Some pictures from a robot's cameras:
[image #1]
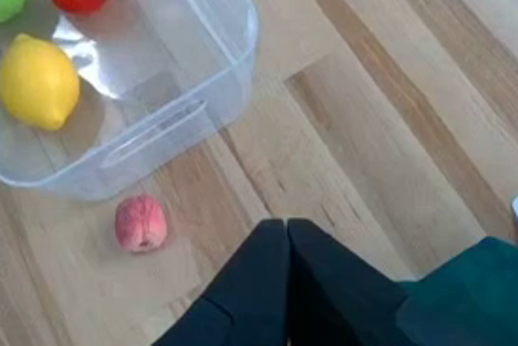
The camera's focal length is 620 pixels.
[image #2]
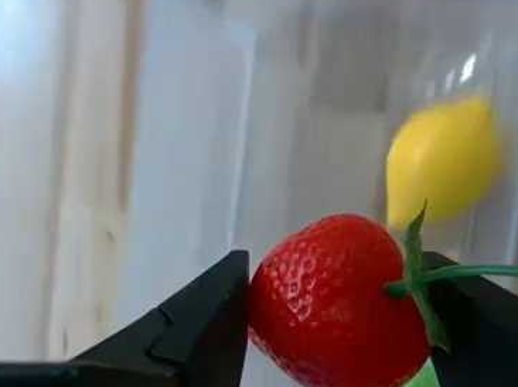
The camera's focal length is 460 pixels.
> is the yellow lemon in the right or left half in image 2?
right
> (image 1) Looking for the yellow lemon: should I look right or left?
left
